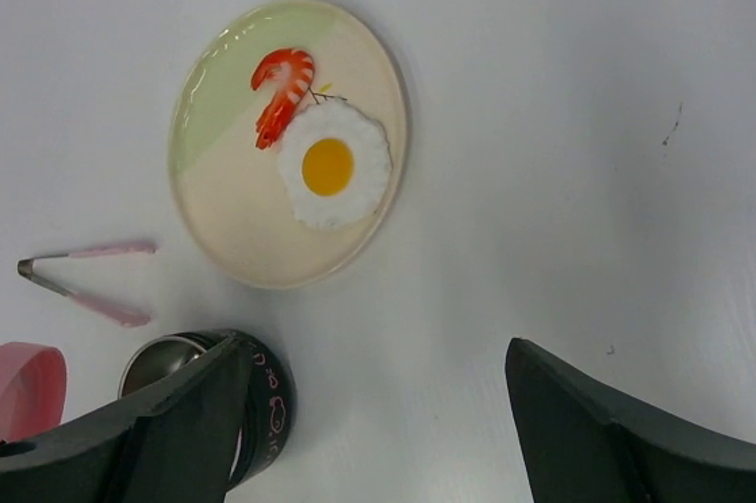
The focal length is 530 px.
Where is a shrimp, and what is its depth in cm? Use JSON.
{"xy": [288, 66], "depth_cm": 37.4}
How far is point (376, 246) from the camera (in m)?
0.36
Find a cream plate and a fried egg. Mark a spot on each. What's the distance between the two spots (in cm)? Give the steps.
Cream plate: pixel (225, 181), depth ≈ 41.3 cm
Fried egg: pixel (333, 156), depth ≈ 36.3 cm
Offset across the image ≈ 9.0 cm
Depth offset = 41.3 − 36.3 = 5.0 cm
Distance = √(offset across the image² + depth offset²) = √(9.0² + 5.0²) = 10.3 cm
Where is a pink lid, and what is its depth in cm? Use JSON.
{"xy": [8, 399], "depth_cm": 27.2}
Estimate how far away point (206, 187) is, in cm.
42.1
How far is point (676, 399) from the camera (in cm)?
29.0
